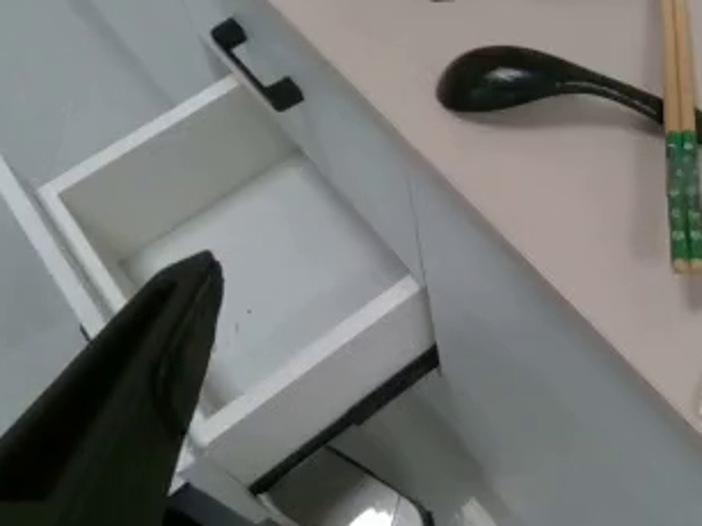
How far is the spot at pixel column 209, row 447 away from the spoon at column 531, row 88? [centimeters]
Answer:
About 40 cm
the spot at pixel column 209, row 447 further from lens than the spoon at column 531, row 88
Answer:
Yep
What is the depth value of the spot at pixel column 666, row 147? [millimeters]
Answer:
About 339 mm
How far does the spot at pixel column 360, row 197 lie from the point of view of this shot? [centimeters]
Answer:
About 59 cm
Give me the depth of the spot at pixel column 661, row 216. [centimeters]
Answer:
About 32 cm
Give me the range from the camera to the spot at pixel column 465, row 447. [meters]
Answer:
About 0.98 m
